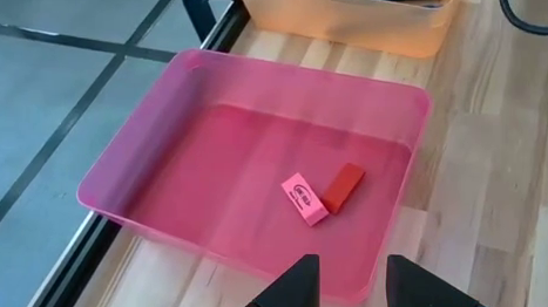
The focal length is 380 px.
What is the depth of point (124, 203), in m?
0.36
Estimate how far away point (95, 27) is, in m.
2.16
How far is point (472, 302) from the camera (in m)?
0.08
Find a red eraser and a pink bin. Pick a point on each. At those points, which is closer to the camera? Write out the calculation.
Red eraser: at (349, 177), depth ≈ 35.0 cm
Pink bin: at (242, 122), depth ≈ 41.1 cm
Depths: 35.0 < 41.1
Closer: red eraser
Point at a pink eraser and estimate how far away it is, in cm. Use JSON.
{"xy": [296, 188], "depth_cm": 35.2}
